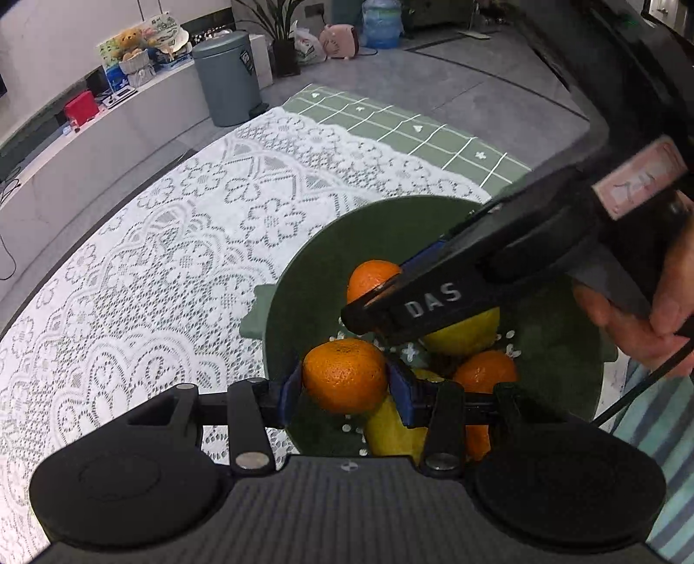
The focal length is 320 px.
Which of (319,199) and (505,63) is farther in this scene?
(505,63)

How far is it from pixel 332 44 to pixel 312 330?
2046mm

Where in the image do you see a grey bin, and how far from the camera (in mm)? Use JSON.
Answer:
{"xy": [226, 83], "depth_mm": 1070}

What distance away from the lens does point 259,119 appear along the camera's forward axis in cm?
44.3

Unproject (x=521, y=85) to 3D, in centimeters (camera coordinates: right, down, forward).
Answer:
(106.4, -125.5, 148.5)

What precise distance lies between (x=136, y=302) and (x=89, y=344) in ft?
0.242

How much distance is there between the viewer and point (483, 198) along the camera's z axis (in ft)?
1.075

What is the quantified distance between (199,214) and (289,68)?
1642 mm

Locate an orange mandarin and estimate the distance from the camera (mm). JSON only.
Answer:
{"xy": [345, 375], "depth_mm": 135}

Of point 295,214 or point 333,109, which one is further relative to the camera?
point 333,109

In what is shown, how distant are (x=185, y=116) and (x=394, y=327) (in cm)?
155.8

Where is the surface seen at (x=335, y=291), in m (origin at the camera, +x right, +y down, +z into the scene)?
(-0.009, 0.001, 0.221)

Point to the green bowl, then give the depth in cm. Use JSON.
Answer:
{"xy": [304, 260], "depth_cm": 19.3}

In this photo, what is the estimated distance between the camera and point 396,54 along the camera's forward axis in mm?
1701

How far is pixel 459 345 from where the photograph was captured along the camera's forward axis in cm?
19.3

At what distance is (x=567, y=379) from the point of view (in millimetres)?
165

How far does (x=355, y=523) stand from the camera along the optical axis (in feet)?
0.144

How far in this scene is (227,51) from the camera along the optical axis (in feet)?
3.105

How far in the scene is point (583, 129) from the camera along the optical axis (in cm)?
123.6

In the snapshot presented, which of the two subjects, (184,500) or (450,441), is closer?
(184,500)
